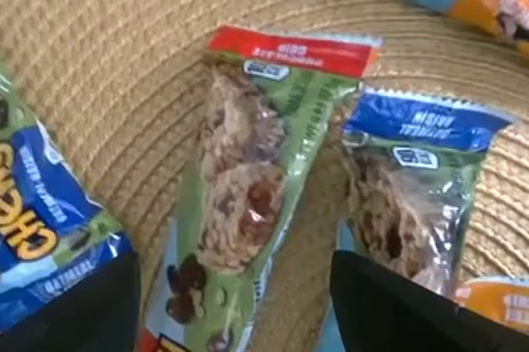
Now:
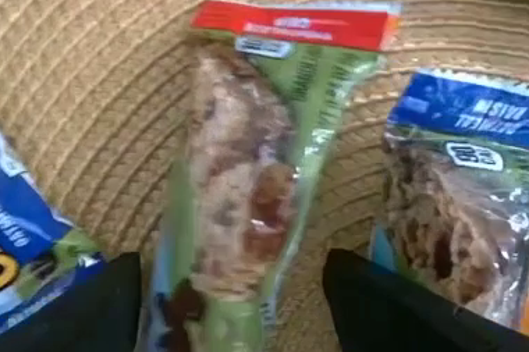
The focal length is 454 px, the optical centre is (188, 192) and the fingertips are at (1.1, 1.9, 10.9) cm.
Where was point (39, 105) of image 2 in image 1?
[78, 105]
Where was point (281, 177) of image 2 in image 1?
[273, 176]
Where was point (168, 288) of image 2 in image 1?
[177, 262]
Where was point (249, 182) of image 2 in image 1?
[247, 179]
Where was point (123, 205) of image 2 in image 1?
[144, 193]
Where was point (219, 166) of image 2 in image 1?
[224, 165]
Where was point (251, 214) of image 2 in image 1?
[247, 205]
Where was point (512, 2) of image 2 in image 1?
[479, 41]
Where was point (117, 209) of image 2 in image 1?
[139, 196]
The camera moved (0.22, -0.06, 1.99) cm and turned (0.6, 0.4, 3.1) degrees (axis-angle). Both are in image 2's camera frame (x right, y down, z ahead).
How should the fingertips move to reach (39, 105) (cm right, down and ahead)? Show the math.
Match in image 1: (78, 105)
Lens distortion: small
Corrected for the turn = (78, 105) rotated by (-0.6, -0.4, -3.1) degrees = (70, 116)
Shift in x = 70 - 39 = 31 px
Pixels from centre = 70 - 188 = -118 px
Depth = (focal length · move right - pixels from centre · move ahead) / shift = (454 · 0.22 - (-118) · 1.99) / 31 = (99.88 - (-234.82)) / 31 = 334.7 / 31 = 10.8 cm
Right of the camera = (x - centre x) · depth / focal length = (39 - 188) · 10.8 / 454 = -3.5 cm
Down from the camera = (y - centre y) · depth / focal length = (105 - 192) · 10.8 / 454 = -2.1 cm
Offset = (right, down, depth) - fingertips = (-3.5, -2.1, 10.8) - (1.1, 1.9, 10.9) = (-4.6, -4.0, -0.1) cm
Would closing now pinch that exact spot? no
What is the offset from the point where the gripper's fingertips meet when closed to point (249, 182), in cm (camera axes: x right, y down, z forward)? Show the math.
Match in image 1: (247, 179)
Lens distortion: small
Corrected for the turn = (247, 179) rotated by (-0.6, -0.4, -3.1) degrees = (243, 181)
Shift in x = 243 - 249 = -6 px, too small to triangulate
Estimated depth ≈ 9.0 cm
Right of the camera = (x - centre x) · depth / focal length = (249 - 188) · 9.0 / 454 = 1.2 cm
Down from the camera = (y - centre y) · depth / focal length = (182 - 192) · 9.0 / 454 = -0.2 cm
Offset = (right, down, depth) - fingertips = (1.2, -0.2, 9.0) - (1.1, 1.9, 10.9) = (0.1, -2.1, -1.9) cm
Would closing now pinch that exact spot? no
